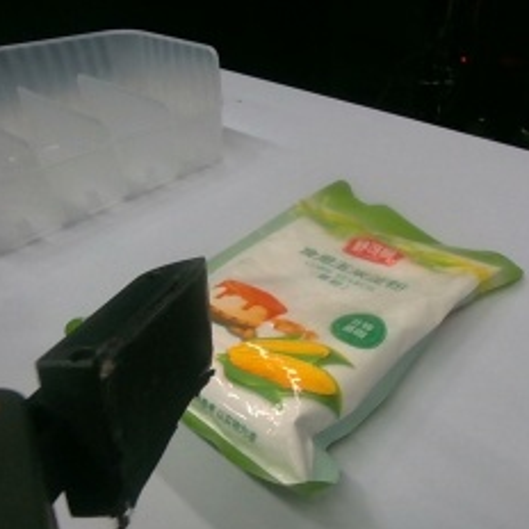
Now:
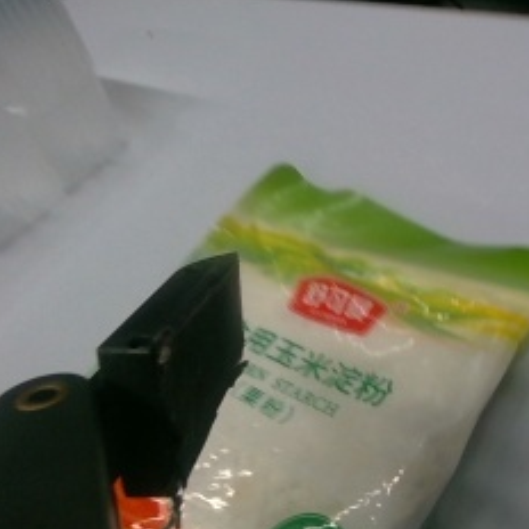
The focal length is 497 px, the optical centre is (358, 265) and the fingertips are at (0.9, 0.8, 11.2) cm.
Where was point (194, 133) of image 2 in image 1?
[273, 161]
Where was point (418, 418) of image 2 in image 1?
[418, 299]
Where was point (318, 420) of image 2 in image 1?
[362, 291]
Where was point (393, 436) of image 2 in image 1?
[403, 303]
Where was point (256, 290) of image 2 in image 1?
[322, 240]
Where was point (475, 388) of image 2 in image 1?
[453, 292]
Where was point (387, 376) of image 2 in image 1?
[403, 282]
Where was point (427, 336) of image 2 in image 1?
[427, 270]
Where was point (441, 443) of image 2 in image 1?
[429, 310]
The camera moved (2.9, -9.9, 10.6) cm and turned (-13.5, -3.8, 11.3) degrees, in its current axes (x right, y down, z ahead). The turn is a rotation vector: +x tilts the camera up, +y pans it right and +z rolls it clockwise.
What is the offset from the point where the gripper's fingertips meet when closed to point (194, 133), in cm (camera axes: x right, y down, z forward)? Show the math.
Match in image 1: (273, 161)
Lens distortion: small
Without the rotation = (273, 161) rotated by (13.5, 3.8, -11.3) degrees = (269, 50)
Shift in y = 50 − 133 = -83 px
Pixels from centre = 50 − 265 = -215 px
Depth = (focal length × move down − pixels from centre × move ahead) / shift = (497 × (-9.9) − (-215) × 10.6) / (-83) = (-4920.3 − (-2279)) / (-83) = -2641.3 / (-83) = 31.8 cm
Right of the camera = (x − centre x) × depth / focal length = (194 − 358) × 31.8 / 497 = -10.5 cm
Down from the camera = (y − centre y) × depth / focal length = (133 − 265) × 31.8 / 497 = -8.4 cm
Offset = (right, down, depth) − fingertips = (-10.5, -8.4, 31.8) − (0.9, 0.8, 11.2) = (-11.4, -9.2, 20.6) cm
Would closing now pinch that exact spot? no
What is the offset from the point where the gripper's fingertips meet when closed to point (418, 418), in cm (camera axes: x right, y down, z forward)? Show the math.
Match in image 1: (418, 299)
Lens distortion: small
Without the rotation = (418, 299) rotated by (13.5, 3.8, -11.3) degrees = (447, 165)
Shift in y = 165 − 418 = -253 px
Pixels from centre = 165 − 265 = -100 px
Depth = (focal length × move down − pixels from centre × move ahead) / shift = (497 × (-9.9) − (-100) × 10.6) / (-253) = (-4920.3 − (-1060)) / (-253) = -3860.3 / (-253) = 15.3 cm
Right of the camera = (x − centre x) × depth / focal length = (418 − 358) × 15.3 / 497 = 1.8 cm
Down from the camera = (y − centre y) × depth / focal length = (418 − 265) × 15.3 / 497 = 4.7 cm
Offset = (right, down, depth) − fingertips = (1.8, 4.7, 15.3) − (0.9, 0.8, 11.2) = (0.9, 3.9, 4.1) cm
Would closing now pinch that exact spot? no
